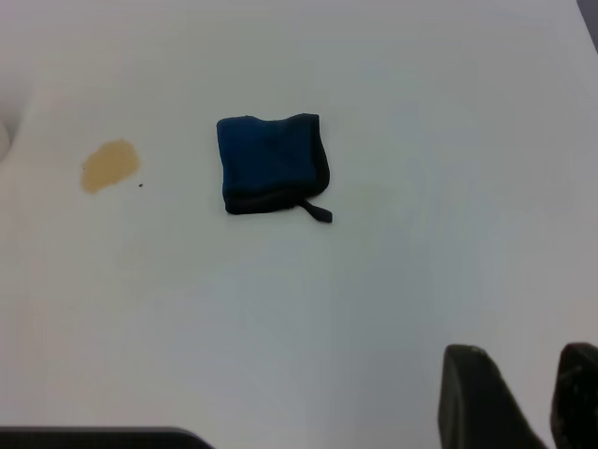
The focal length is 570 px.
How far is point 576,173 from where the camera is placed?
22.18 inches

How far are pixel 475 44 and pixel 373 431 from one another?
1.539 feet

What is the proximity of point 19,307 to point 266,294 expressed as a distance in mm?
224

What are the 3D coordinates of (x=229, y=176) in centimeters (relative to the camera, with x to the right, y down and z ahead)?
(-6.5, -5.3, 56.8)

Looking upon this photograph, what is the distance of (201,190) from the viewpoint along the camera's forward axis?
0.579 meters

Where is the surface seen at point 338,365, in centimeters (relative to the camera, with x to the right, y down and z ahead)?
(3.7, 11.2, 46.8)

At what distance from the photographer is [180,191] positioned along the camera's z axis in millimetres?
580

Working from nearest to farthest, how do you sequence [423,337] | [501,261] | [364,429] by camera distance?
1. [364,429]
2. [423,337]
3. [501,261]

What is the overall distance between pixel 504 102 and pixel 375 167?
0.168 metres

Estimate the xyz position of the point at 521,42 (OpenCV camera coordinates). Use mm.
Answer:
(268, -220, 675)

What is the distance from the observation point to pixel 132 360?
1.584ft

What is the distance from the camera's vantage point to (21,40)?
0.725 metres

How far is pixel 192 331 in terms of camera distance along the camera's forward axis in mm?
494

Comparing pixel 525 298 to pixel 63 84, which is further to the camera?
pixel 63 84

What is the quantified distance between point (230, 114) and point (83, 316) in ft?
0.881

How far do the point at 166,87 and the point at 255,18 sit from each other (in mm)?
156

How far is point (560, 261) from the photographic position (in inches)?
20.07

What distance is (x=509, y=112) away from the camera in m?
0.613

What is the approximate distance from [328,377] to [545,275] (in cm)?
21.2

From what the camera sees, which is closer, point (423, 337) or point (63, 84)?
point (423, 337)

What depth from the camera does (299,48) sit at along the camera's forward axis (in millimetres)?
692

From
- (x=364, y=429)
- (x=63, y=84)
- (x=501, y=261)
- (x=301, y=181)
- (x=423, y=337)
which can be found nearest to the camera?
(x=364, y=429)

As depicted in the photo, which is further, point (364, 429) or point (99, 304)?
point (99, 304)
